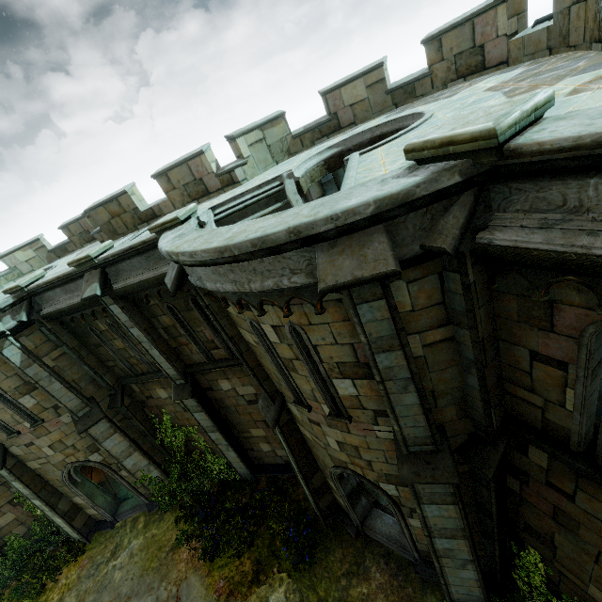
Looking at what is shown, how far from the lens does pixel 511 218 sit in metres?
3.08

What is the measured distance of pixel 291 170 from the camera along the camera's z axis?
7684 millimetres

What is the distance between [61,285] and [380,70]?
1227 centimetres

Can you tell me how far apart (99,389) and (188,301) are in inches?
253

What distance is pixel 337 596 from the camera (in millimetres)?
8820

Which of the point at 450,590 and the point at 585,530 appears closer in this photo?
the point at 585,530

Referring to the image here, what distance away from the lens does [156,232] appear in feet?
24.1

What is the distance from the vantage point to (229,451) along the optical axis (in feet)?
39.4

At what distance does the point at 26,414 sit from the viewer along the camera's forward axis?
11.0 meters

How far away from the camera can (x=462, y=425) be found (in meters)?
5.46

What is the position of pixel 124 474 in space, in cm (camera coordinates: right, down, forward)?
(-756, 744, 1290)

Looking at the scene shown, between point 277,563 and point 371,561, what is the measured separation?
10.1 feet

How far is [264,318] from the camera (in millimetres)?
5273

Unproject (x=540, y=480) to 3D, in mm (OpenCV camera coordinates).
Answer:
(4206, 3149, 5289)

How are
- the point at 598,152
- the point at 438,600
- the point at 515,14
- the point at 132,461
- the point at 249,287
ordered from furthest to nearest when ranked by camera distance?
the point at 132,461 > the point at 438,600 > the point at 515,14 > the point at 249,287 > the point at 598,152

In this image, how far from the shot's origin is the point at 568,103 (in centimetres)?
339

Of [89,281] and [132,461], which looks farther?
[132,461]

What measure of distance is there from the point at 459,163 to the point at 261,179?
24.3 ft

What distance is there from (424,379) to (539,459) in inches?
96.2

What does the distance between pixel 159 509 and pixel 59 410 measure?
5.93 meters

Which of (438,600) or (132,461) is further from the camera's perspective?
(132,461)

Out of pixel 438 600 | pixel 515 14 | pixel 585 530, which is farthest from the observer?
pixel 438 600

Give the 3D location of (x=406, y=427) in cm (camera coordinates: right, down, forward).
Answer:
(182, 218, 518)
